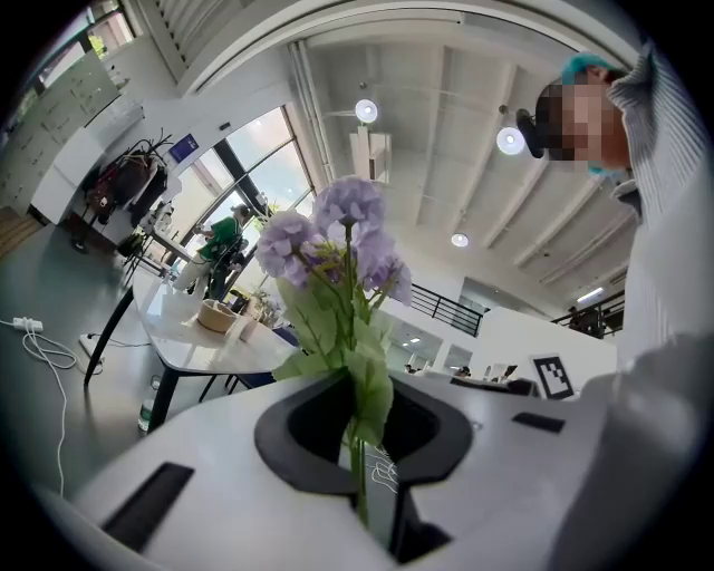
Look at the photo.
Between the spot at pixel column 228, row 149 and the spot at pixel column 293, row 132, the object deeper in the scene is the spot at pixel column 293, row 132.
The z-distance from the camera to the spot at pixel column 257, row 209 is 3.58 meters.
The spot at pixel column 221, row 205 and the spot at pixel column 250, row 229 sit about 0.94 meters from each other.
The 3D distance between the spot at pixel column 228, row 149 and the spot at pixel column 257, row 209 comes to 1.52 meters.
The range from the camera to the spot at pixel column 221, row 205 is 2.82 meters.
